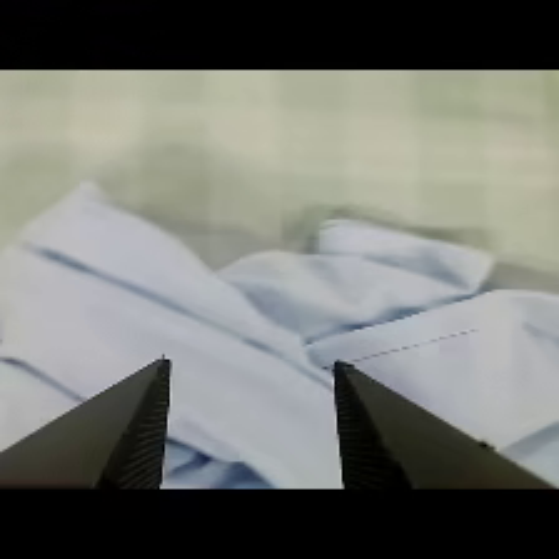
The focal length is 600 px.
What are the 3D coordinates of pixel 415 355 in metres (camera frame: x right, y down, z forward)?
(0.084, 0.036, 0.325)

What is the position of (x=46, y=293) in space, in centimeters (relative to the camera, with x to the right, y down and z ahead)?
(-11.2, 0.2, 31.2)

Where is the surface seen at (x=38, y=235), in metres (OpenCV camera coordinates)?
(-0.118, -0.028, 0.319)

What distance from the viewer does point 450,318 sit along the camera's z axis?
0.327m

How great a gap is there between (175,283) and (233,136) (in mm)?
95

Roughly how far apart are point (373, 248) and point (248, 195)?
0.076 metres

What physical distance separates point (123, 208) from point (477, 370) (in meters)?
0.219

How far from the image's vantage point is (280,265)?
325mm

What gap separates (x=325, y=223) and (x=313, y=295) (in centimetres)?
4.6

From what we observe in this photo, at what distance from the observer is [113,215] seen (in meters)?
0.320

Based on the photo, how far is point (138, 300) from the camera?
1.020 ft

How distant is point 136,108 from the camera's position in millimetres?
344

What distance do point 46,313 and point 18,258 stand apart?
33mm

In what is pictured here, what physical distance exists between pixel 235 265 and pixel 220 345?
0.046 m

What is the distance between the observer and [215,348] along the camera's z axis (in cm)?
30.9

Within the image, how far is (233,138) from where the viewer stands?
1.131 ft

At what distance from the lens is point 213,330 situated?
31.0 cm

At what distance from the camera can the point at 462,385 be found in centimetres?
33.6
